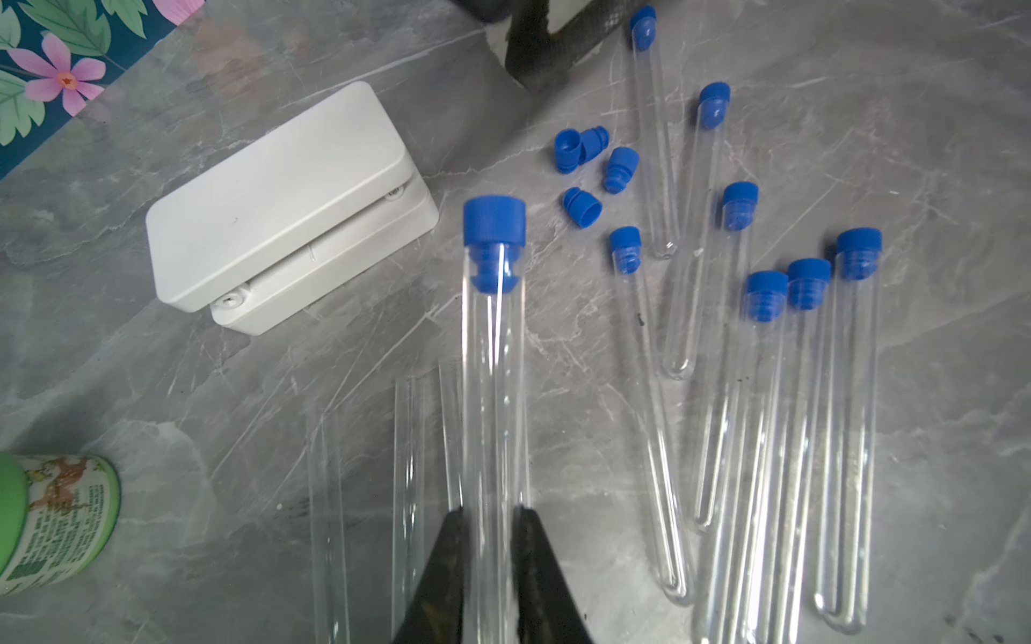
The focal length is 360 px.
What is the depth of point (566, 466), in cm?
17.3
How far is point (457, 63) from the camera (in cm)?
26.4
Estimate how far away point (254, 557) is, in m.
0.186
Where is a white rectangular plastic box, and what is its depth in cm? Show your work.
Location: (280, 206)
Opposite edges: (159, 298), (406, 147)
Size in pixels = √((406 − 159)² + (298 − 147)²) = 289 px
Actual size ≈ 13.9 cm
Distance from the camera = focal length × actual size / size in pixels = 360 × 13.9 / 289 = 17.3 cm
